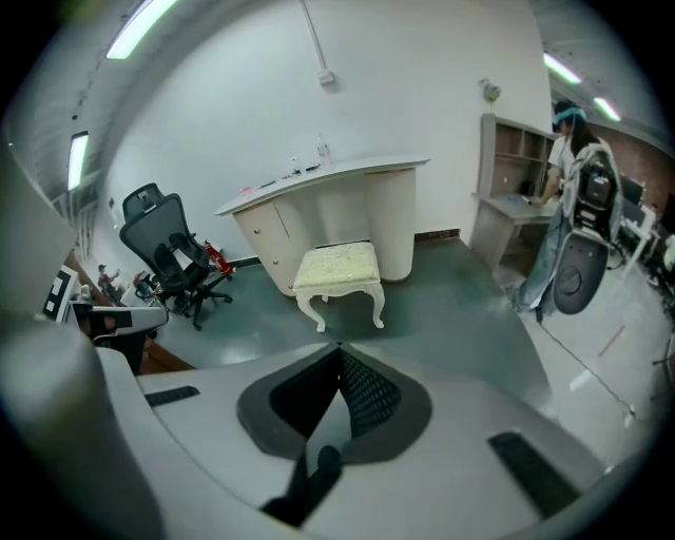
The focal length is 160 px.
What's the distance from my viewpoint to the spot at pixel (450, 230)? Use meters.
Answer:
1.343 meters
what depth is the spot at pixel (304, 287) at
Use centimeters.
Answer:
65.9 centimeters
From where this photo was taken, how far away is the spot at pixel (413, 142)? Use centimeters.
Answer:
89.6 centimeters
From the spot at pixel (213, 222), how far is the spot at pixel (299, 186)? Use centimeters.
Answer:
126.3 centimeters
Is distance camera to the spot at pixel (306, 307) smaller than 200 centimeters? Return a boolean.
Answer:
true
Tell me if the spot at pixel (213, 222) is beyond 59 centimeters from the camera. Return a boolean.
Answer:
true
